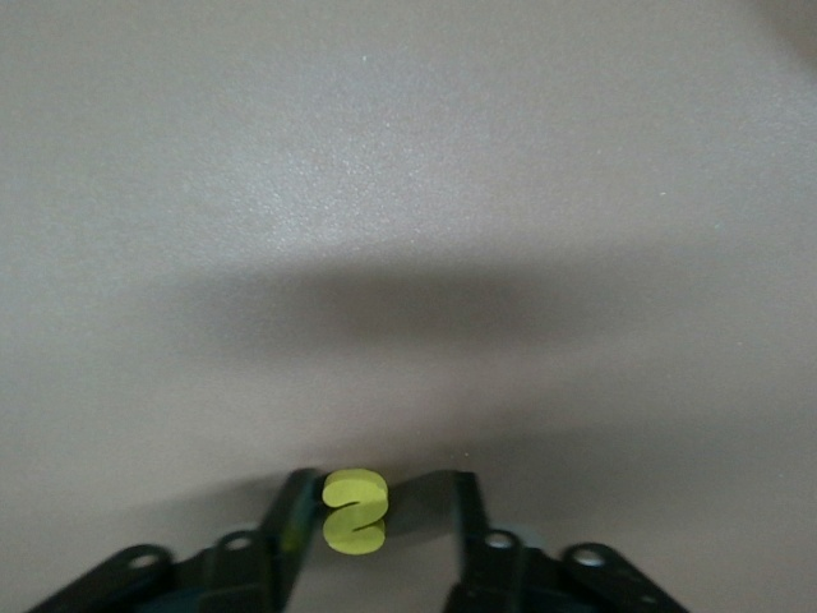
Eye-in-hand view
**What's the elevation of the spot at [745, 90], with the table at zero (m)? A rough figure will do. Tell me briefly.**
It's 0.00 m up.

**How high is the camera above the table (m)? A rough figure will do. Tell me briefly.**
It's 0.15 m up.

